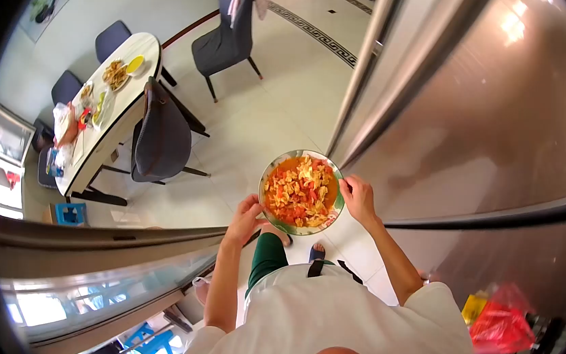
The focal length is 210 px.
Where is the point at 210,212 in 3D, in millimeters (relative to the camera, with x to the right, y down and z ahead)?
(-638, 308, 1749)

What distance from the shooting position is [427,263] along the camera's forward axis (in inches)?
53.58

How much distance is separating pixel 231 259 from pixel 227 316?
0.446 ft

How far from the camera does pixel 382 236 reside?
16.43 inches

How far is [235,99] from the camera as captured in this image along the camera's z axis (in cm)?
173.4

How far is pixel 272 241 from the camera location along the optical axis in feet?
2.666

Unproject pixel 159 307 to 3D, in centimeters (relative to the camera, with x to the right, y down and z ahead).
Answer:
(-102.5, 104.7, 122.4)

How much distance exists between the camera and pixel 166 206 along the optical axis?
1.671 meters

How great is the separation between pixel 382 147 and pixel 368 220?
1.404 meters

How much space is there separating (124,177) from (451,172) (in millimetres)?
2732

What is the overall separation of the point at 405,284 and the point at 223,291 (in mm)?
407

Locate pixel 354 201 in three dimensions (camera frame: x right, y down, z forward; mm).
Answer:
(157, 55, 441)

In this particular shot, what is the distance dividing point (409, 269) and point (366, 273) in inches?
47.31

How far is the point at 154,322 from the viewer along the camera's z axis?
1075mm

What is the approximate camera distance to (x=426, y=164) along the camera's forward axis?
3.878ft

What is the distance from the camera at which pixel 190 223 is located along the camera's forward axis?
1.767 m

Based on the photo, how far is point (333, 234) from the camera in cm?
151.1

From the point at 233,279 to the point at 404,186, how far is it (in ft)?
5.071
